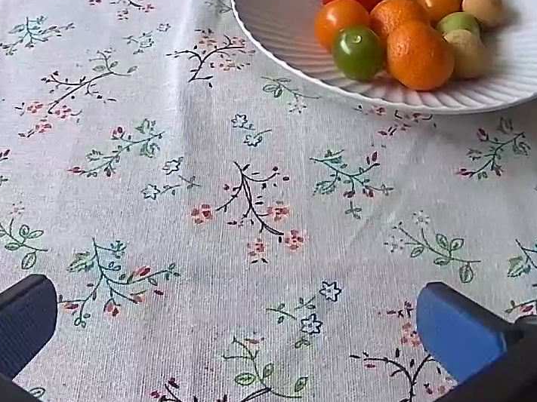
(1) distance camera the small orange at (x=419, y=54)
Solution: 25.4 centimeters
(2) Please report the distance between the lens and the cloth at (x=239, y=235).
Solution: 24.9 centimeters
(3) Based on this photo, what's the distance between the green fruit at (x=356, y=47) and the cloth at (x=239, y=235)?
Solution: 10.5 centimeters
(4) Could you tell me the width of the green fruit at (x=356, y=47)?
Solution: 2.6 centimeters
